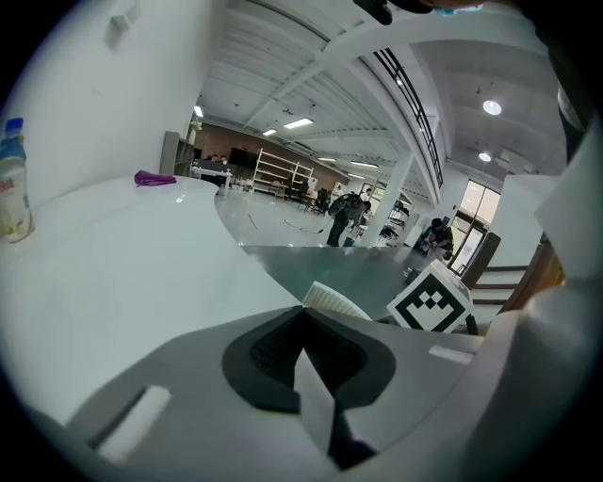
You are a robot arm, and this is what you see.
1. whats closer to the camera pixel <341, 142> or pixel <389, 188>
Pixel <389, 188>.
2. Could you tell me how far apart pixel <389, 188> and pixel <334, 149> really are? A rough figure will do.
3.0 m.
3. Find the depth of pixel <348, 245>. A rough figure will do.
3.3 m.
4. Need depth of pixel <345, 251> from the camera. A rough figure will do.
2.6 m.
5. Can you tell me which is farther away, pixel <357, 328> or pixel <334, 149>?
Pixel <334, 149>.
